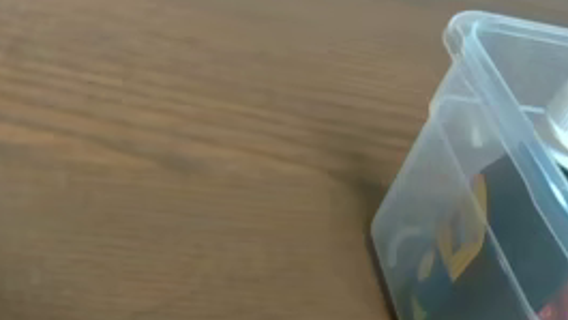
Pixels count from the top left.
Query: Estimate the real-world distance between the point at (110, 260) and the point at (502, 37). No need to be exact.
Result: 6 inches
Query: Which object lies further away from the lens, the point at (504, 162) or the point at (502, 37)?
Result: the point at (502, 37)
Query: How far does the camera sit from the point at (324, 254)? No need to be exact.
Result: 11 inches
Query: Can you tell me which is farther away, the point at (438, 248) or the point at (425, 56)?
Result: the point at (425, 56)
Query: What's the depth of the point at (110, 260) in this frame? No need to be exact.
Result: 10 inches
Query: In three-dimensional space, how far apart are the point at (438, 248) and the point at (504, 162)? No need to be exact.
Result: 2 inches
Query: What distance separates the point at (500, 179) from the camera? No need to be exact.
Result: 9 inches
